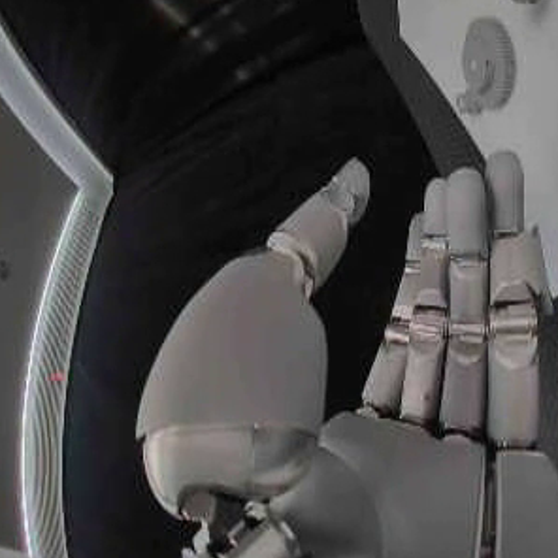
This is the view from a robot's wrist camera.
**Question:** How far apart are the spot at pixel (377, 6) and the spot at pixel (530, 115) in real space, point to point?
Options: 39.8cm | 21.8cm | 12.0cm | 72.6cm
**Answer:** 39.8cm

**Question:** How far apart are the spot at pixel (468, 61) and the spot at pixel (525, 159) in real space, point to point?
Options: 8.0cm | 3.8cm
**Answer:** 8.0cm

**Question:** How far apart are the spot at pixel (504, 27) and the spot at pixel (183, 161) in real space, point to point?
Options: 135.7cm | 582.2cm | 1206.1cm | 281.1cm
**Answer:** 135.7cm

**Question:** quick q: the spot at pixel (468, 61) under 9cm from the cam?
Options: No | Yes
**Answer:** No

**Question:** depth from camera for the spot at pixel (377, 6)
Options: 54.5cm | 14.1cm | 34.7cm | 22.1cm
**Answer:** 34.7cm

